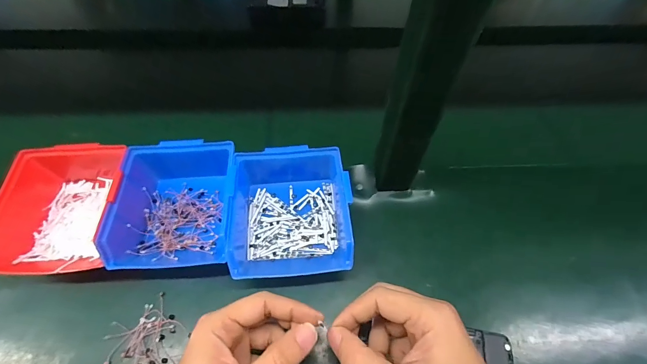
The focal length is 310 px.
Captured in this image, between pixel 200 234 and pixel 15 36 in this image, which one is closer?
pixel 200 234

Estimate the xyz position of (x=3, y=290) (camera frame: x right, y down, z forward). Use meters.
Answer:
(-0.339, 0.115, 0.328)

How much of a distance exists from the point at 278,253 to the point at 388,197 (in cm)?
15.5

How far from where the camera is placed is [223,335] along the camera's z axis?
0.22 meters

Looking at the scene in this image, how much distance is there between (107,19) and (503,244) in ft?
4.23

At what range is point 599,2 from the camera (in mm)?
1453

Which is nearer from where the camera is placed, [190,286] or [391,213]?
[190,286]

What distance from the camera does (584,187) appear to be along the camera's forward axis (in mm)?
395

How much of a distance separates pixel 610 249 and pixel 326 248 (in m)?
0.33

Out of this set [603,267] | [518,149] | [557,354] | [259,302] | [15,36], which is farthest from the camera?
[15,36]

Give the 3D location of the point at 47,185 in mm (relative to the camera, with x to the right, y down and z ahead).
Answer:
(-330, 4, 370)

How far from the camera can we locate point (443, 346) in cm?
19.7

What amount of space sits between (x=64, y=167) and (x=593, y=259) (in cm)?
65.1

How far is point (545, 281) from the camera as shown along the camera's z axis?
351 millimetres

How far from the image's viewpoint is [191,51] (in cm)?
71.1

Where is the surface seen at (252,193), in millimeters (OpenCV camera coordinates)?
(-89, 15, 390)

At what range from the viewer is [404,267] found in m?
0.35

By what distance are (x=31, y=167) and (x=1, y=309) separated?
152 millimetres

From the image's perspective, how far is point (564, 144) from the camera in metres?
0.43

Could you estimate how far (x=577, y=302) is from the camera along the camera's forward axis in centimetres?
33.3

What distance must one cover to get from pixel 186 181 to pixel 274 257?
0.16m

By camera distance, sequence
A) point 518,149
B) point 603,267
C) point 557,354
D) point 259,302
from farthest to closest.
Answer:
1. point 518,149
2. point 603,267
3. point 557,354
4. point 259,302

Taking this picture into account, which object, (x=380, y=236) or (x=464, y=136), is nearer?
(x=380, y=236)
